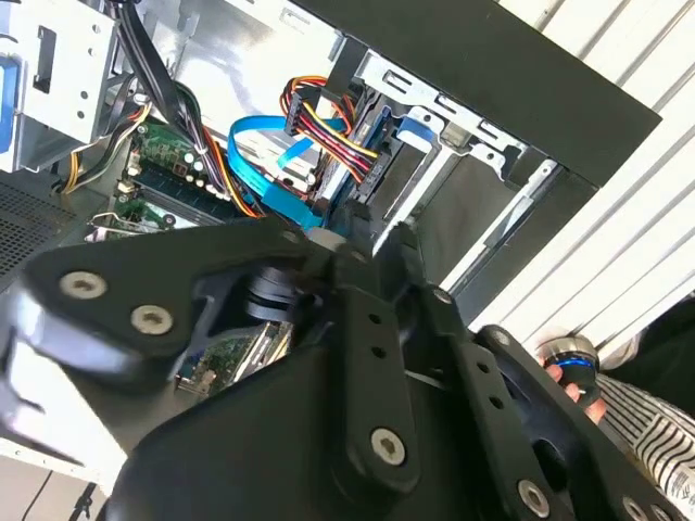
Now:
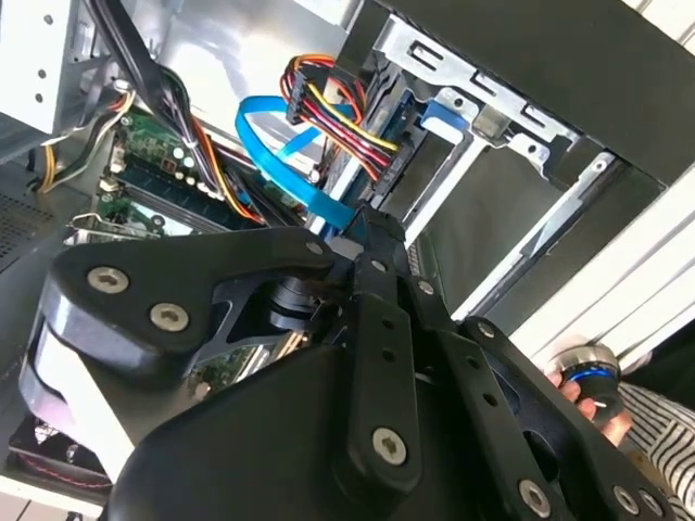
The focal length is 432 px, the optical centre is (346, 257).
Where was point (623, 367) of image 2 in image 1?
[602, 358]
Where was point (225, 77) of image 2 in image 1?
[231, 90]
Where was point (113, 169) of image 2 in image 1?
[130, 173]
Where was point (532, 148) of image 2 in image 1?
[490, 155]
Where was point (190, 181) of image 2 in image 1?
[199, 183]
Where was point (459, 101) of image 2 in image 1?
[428, 117]
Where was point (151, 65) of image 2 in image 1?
[169, 82]
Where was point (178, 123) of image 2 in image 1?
[191, 132]
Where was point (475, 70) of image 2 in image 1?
[437, 93]
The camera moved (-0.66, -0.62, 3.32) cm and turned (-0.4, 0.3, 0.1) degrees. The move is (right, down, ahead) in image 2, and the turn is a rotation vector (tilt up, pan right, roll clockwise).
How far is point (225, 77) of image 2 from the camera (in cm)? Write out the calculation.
Match in image 1: (231, 90)
Lens distortion: small
Without the rotation = (231, 90) rotated by (0.4, -0.3, -0.1) degrees = (228, 86)
Shift in y = 86 - 77 = 9 px, too small to triangulate
Depth by eye ≈ 31.3 cm
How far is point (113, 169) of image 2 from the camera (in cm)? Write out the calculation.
Match in image 1: (130, 173)
Lens distortion: small
Without the rotation = (130, 173) rotated by (0.4, -0.3, -0.1) degrees = (127, 170)
Shift in x = 127 - 113 = 14 px
Pixels from centre = 127 - 346 = -219 px
Depth = (focal length × move right - pixels from centre × move ahead) / shift = (432 × (-0.66) - (-219) × 3.32) / 14 = (-285.12 - (-727.08)) / 14 = 441.96 / 14 = 31.6 cm
